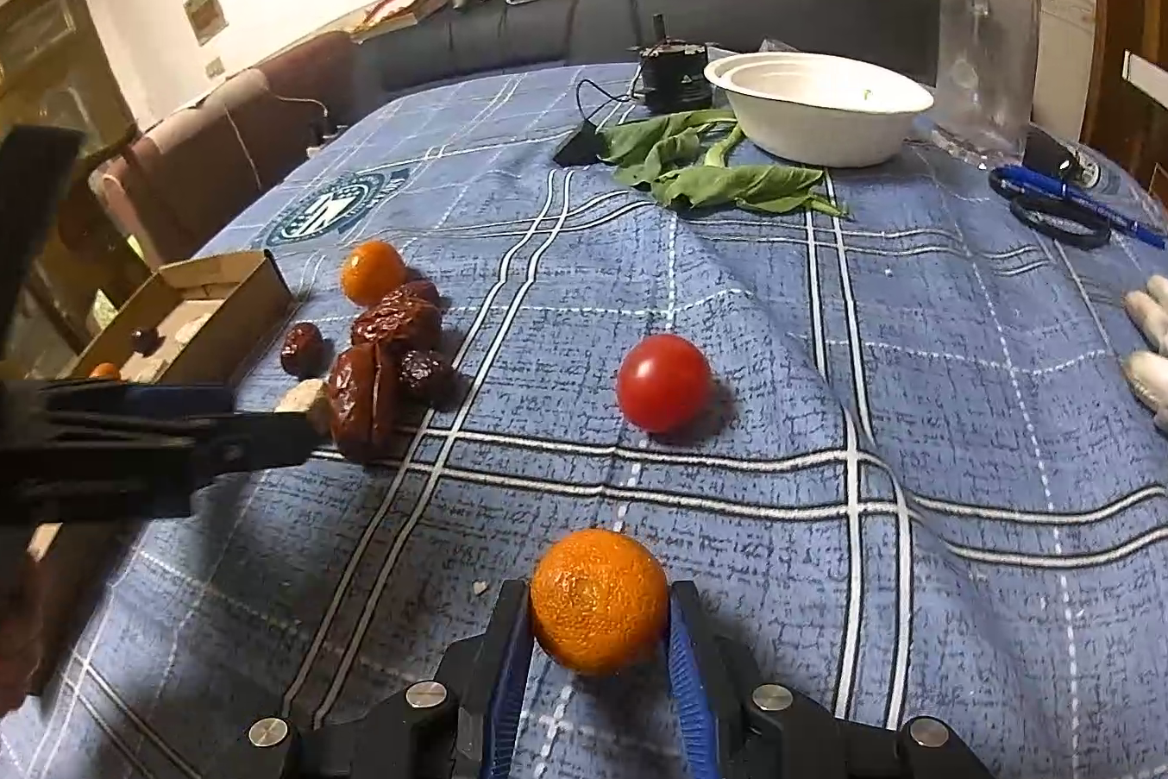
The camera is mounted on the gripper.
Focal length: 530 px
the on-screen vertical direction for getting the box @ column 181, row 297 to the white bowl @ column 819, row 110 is up
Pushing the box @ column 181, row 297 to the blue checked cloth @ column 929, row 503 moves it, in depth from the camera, closer
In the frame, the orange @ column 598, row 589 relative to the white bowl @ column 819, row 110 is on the left.
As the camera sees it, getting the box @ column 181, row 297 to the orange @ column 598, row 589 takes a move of 34.8 cm to the right, 16.3 cm down and 23.0 cm back.
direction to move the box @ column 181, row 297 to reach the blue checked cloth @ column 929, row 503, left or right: right
